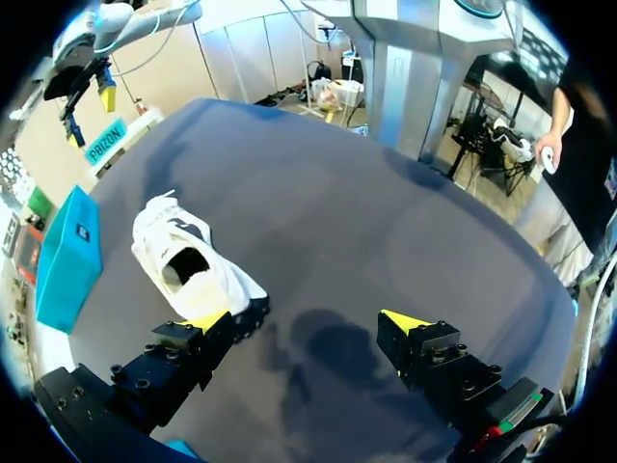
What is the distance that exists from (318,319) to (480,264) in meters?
0.262

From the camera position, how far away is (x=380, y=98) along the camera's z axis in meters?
0.545

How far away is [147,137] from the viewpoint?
613 mm

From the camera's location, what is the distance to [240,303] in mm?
182

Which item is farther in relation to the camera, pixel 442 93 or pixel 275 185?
pixel 442 93

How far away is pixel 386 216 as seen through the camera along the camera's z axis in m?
0.290

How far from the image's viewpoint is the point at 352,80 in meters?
1.885

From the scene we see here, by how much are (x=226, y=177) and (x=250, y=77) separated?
227.7 centimetres

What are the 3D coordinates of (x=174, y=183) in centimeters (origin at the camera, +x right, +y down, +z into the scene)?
(-30.7, -12.3, 39.3)

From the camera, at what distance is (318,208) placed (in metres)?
0.309

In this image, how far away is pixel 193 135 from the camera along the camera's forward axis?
0.505 m

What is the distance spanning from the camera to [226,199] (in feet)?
1.121

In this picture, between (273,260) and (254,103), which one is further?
(254,103)

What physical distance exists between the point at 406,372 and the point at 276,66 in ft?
9.263

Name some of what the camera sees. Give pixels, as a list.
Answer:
- shoe (194, 265)

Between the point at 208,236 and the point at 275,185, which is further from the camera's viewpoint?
the point at 275,185

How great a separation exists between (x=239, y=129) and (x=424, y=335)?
564 mm

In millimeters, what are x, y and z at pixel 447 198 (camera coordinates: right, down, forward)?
(251, -68, 296)
